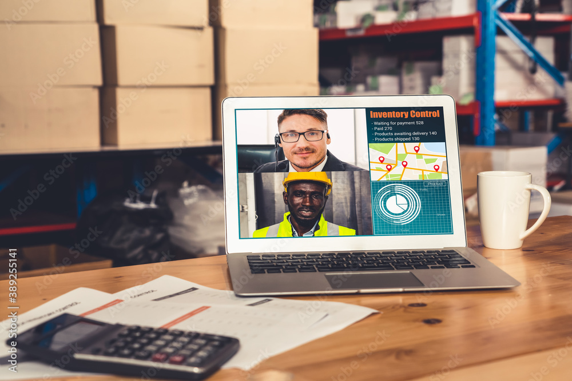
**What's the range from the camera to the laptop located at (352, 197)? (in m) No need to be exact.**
1.06m

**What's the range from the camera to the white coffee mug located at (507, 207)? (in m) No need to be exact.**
1.08m

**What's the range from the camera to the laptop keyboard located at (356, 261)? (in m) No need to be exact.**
0.99m

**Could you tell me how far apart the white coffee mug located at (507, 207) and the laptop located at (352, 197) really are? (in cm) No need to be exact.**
20cm

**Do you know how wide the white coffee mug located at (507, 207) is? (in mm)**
93mm

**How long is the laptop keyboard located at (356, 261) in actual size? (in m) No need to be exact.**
0.26m

